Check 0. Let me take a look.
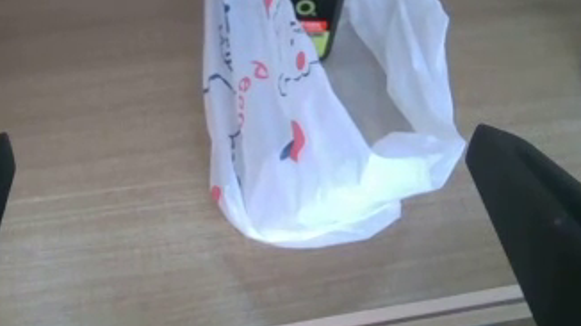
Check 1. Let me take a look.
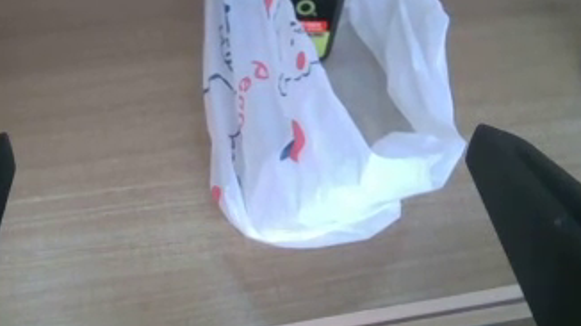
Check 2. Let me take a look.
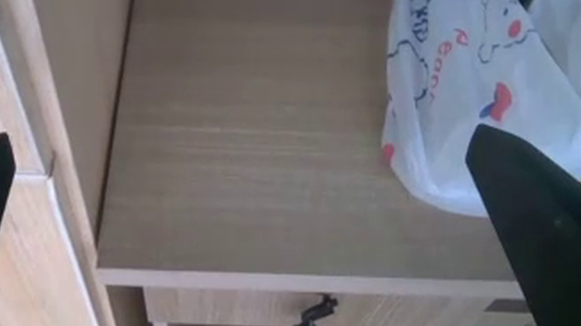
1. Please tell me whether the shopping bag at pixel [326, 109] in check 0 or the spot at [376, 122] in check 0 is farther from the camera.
The spot at [376, 122] in check 0.
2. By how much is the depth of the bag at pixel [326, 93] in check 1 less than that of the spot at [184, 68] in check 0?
17.4 centimetres.
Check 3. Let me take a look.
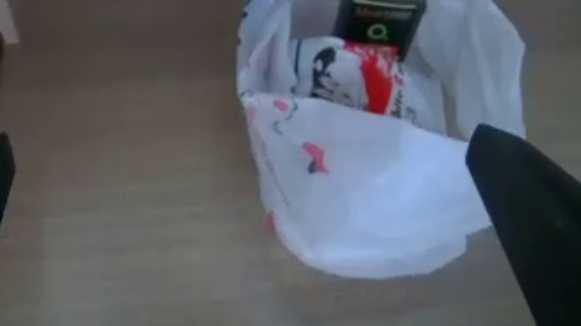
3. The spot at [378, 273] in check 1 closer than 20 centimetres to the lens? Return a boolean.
False
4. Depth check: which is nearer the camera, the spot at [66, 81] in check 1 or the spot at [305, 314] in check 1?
The spot at [305, 314] in check 1.
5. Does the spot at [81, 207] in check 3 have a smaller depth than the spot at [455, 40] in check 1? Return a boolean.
True
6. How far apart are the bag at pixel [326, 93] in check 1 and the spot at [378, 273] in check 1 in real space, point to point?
15.2 centimetres.
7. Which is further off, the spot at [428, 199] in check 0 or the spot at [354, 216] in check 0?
The spot at [428, 199] in check 0.
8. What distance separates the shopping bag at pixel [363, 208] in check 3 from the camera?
34.8 centimetres.
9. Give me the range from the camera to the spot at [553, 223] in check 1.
10.7 centimetres.
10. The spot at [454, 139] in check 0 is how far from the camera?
42.0 centimetres.
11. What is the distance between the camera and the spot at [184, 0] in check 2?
57.4 centimetres.
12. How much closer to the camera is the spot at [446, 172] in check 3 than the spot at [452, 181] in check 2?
9.0 centimetres.
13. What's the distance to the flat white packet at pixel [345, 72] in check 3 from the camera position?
41.7 centimetres.
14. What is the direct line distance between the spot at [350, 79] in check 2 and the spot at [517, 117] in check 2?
18.0 centimetres.
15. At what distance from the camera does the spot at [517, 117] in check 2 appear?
38.8 centimetres.
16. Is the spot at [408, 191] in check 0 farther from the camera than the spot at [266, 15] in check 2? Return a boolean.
False
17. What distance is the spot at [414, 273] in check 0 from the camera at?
43.7 centimetres.
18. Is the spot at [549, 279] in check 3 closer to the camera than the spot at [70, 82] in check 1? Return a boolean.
True
